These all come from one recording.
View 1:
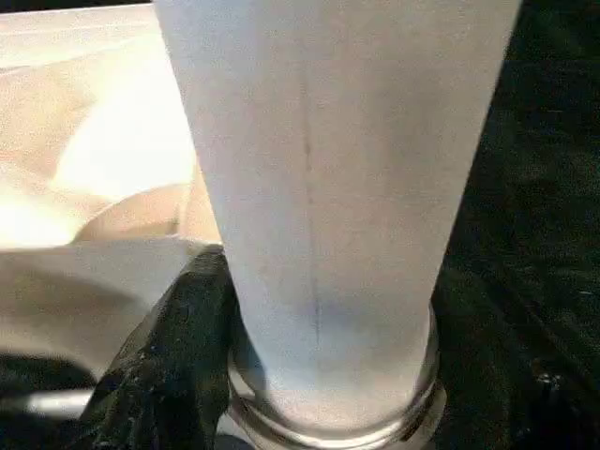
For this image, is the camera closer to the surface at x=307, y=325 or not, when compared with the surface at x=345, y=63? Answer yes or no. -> No.
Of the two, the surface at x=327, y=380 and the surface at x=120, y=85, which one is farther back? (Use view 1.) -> surface at x=120, y=85
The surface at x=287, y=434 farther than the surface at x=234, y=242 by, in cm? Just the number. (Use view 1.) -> 2.2
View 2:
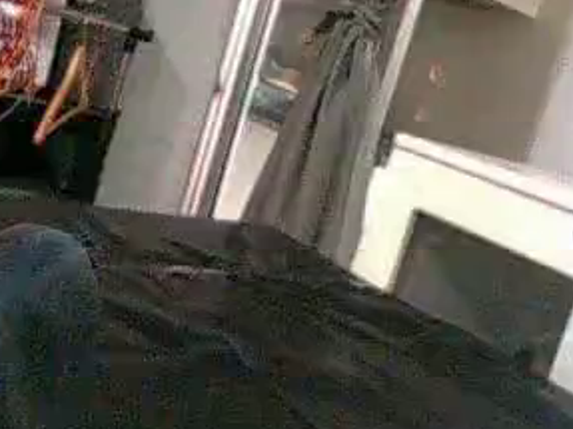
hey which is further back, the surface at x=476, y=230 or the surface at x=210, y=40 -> surface at x=210, y=40
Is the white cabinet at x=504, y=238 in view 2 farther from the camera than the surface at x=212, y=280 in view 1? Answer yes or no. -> Yes.
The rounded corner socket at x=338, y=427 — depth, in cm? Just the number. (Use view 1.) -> 8.4
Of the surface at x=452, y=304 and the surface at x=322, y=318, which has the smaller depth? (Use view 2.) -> surface at x=322, y=318
